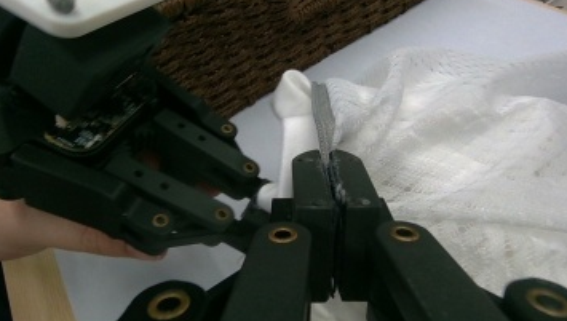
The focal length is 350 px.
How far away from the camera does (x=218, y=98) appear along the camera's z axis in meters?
0.309

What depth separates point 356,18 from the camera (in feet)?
1.135

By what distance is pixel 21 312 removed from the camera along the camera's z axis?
0.899 feet

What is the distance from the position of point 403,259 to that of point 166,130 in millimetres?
115

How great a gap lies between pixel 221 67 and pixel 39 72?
0.203 metres

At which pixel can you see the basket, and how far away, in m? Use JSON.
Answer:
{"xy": [285, 26], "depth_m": 0.304}

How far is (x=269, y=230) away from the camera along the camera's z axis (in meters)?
0.073

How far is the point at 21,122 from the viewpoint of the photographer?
0.386 feet

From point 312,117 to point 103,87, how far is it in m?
0.075

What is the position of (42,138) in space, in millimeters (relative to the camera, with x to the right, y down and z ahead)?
(-79, -7, 117)

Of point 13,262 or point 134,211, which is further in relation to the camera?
point 13,262

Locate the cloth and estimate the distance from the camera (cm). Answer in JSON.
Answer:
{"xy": [293, 98], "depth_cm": 14.8}

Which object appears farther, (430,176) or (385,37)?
(385,37)

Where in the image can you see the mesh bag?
(483,138)

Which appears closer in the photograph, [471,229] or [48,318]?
[471,229]

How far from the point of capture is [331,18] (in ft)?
1.079

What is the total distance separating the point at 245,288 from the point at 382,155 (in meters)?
0.124

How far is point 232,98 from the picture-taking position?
0.318 m

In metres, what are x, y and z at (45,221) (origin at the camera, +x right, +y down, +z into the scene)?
(-0.096, 0.025, 0.145)

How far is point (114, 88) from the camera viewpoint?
0.133 m
